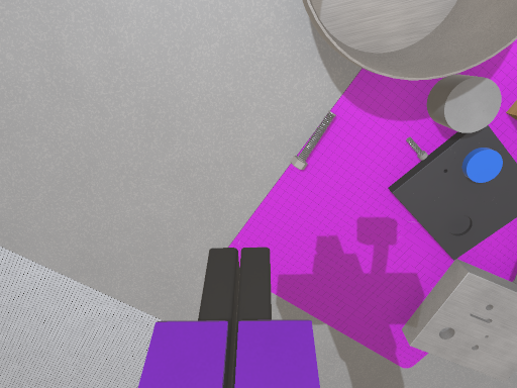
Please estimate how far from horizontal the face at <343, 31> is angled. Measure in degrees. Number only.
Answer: 0
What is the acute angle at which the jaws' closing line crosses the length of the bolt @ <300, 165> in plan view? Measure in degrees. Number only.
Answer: 57
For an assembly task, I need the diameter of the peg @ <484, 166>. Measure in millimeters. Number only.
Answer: 36
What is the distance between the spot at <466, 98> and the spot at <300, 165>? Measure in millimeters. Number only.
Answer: 166
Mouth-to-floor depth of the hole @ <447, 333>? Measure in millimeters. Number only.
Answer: 13
